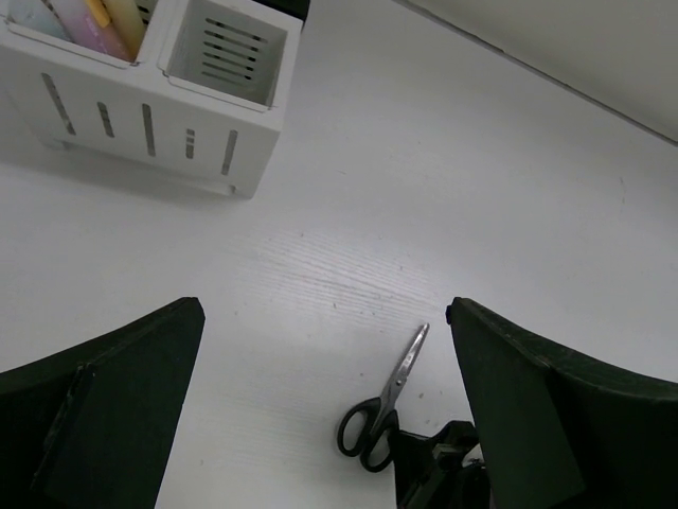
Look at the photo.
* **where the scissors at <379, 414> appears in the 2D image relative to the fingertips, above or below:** below
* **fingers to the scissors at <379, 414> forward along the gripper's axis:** 2.3 in
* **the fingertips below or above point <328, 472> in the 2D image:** above
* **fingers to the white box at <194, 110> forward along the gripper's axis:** 7.1 in
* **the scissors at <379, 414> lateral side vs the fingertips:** right
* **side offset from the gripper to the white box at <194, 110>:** 3.8 in left
